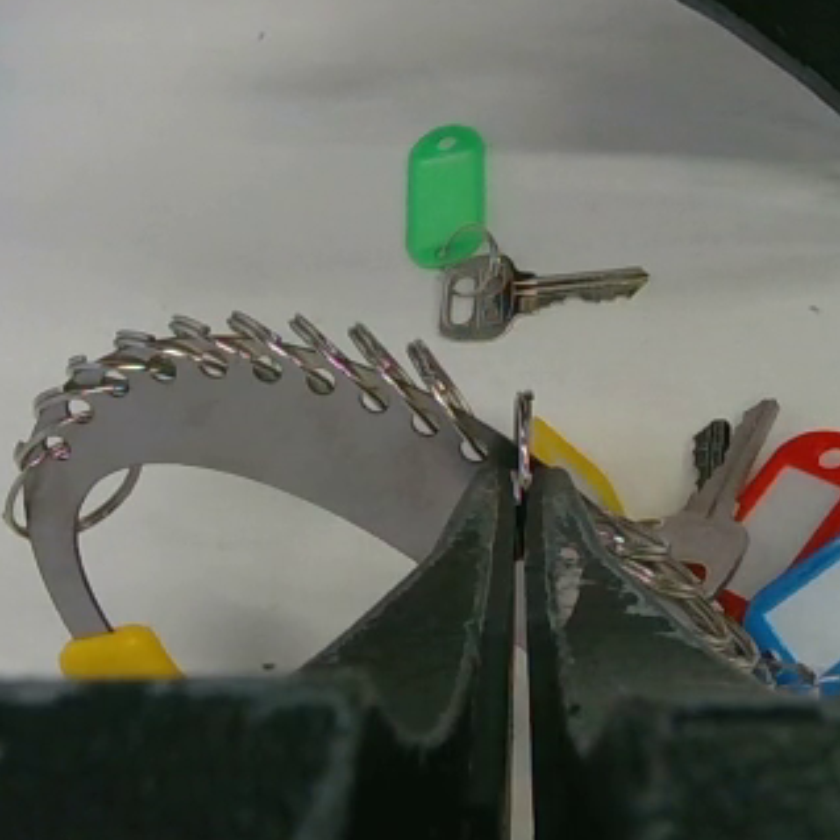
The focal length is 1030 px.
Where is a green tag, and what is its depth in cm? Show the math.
Pixel: (446, 161)
Edge pixels: (409, 196), (485, 196)
Span in the image = 485 - 409 = 76 px
True span ~ 2.1 cm
Distance = focal length * true span / span in the image = 1030 * 2.1 / 76 = 28.5 cm
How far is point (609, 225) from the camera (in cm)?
25.8
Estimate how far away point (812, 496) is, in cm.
20.4
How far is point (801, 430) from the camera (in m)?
0.218
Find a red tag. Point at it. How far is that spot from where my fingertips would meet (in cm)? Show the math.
Where the fingertips would meet: pixel (523, 489), depth ~ 14.9 cm
Red tag: pixel (825, 462), depth ~ 20.8 cm
Forward = object depth - fingertip depth = 20.8 - 14.9 = 5.9 cm
Right of the fingertips ~ 6.0 cm
Down from the fingertips ~ 0.2 cm
Straight-line distance = sqrt(forward**2 + right**2 + down**2) = sqrt(5.9**2 + 6.0**2 + 0.2**2) = 8.4 cm
